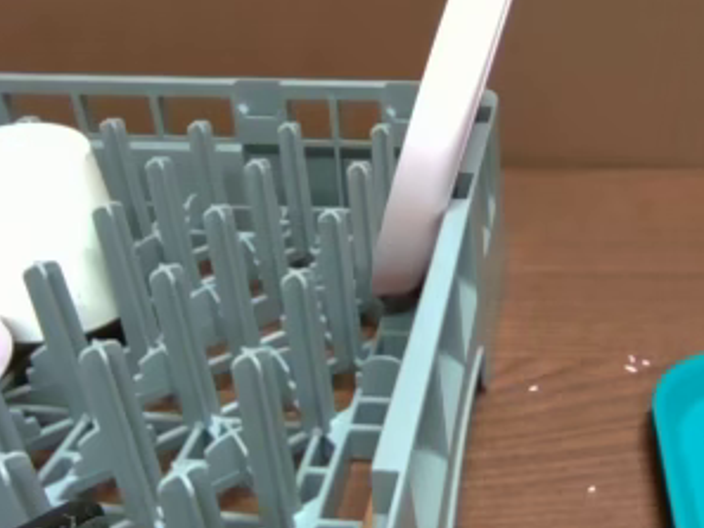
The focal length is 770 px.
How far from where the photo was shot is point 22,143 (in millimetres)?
378

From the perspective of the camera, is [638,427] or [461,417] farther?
[638,427]

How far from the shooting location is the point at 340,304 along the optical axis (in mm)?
387

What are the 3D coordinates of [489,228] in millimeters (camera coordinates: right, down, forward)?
(73, -19, 398)

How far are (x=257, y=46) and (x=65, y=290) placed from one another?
1.056ft

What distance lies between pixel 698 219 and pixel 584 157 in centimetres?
11.5

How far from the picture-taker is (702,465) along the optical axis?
312 mm

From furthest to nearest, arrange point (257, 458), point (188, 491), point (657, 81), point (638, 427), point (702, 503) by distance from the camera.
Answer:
1. point (657, 81)
2. point (638, 427)
3. point (702, 503)
4. point (257, 458)
5. point (188, 491)

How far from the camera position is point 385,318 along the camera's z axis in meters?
0.393

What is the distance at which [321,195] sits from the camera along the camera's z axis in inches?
20.46

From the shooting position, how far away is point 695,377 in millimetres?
343

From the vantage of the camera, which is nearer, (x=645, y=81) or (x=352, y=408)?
(x=352, y=408)

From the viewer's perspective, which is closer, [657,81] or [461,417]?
[461,417]

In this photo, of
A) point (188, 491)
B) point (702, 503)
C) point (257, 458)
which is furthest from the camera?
point (702, 503)

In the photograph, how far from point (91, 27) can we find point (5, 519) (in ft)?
1.552

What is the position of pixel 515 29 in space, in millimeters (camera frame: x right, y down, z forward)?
(119, -171, 549)

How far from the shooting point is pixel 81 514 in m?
0.095

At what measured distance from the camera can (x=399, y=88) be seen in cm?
47.7

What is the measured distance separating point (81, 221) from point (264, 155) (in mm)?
160

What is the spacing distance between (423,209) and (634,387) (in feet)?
0.486

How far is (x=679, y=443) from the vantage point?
32.1 centimetres

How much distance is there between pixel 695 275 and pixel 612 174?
0.157 metres

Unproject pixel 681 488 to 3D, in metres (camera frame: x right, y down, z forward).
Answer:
(0.133, 0.091, 0.292)
